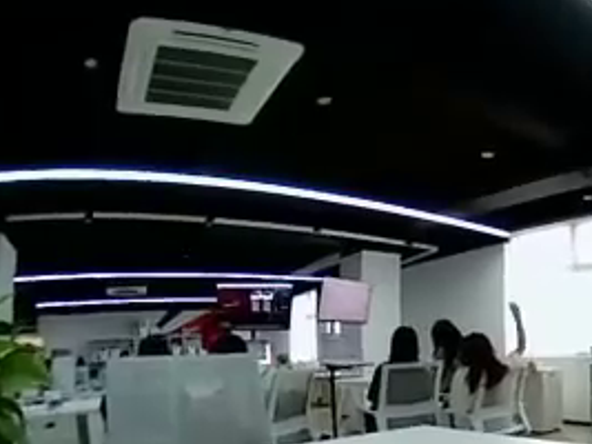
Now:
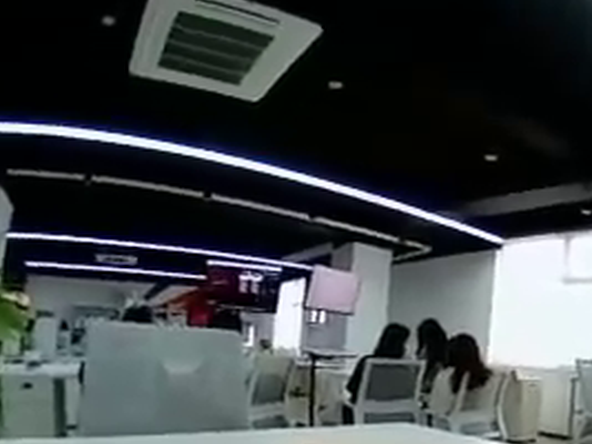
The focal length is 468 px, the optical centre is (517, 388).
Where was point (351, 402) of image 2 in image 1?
[372, 410]
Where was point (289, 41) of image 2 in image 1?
[272, 62]
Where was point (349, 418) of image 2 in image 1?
[372, 425]
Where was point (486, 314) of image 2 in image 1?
[499, 308]
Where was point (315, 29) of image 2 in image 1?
[298, 49]
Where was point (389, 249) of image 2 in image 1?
[396, 254]
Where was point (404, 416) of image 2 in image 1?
[426, 418]
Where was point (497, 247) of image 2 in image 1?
[505, 241]
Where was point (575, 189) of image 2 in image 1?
[574, 177]
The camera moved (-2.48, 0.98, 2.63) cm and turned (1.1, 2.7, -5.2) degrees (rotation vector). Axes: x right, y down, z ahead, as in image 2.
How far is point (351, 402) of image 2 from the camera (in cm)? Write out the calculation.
In image 1: (372, 410)
Lens distortion: too large to triangulate
Depth ~ 301.4 cm
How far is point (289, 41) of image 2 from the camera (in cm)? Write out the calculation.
In image 1: (272, 62)
Lens distortion: too large to triangulate
Depth ~ 163.6 cm
